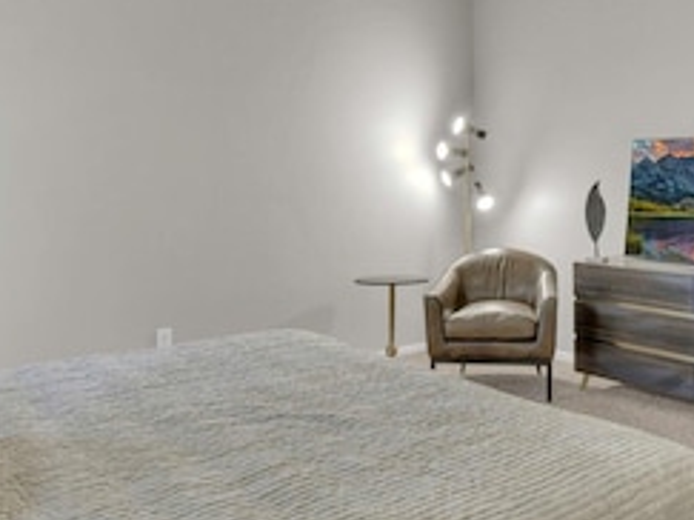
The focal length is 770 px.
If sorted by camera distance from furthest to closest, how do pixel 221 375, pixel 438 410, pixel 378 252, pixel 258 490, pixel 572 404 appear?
pixel 378 252
pixel 572 404
pixel 221 375
pixel 438 410
pixel 258 490

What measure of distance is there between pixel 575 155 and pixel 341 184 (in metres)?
1.52

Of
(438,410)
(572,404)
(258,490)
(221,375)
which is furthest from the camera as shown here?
(572,404)

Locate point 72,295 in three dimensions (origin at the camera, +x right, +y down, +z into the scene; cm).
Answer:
(-128, 14, 425)

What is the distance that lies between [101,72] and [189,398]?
2.48m

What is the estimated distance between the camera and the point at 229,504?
1534 millimetres

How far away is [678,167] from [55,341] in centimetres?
336

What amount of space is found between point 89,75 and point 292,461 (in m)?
3.01

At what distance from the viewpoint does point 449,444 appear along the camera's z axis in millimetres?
1752

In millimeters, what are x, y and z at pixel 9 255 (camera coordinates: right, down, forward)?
(-1502, -52, 4084)

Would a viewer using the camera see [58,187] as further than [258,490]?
Yes

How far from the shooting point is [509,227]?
5387mm

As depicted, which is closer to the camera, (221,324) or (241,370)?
(241,370)

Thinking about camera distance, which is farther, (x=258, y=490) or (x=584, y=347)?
(x=584, y=347)

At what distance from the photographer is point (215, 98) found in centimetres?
452

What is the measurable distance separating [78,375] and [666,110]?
11.0 ft

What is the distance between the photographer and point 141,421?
81.8 inches

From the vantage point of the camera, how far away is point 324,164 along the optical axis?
493 cm

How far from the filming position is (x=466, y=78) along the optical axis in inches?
218

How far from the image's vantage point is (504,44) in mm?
5293

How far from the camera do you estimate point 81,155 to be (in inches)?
165

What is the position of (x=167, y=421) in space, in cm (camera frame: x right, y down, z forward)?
(-40, 38, 207)

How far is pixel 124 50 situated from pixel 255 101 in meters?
0.75
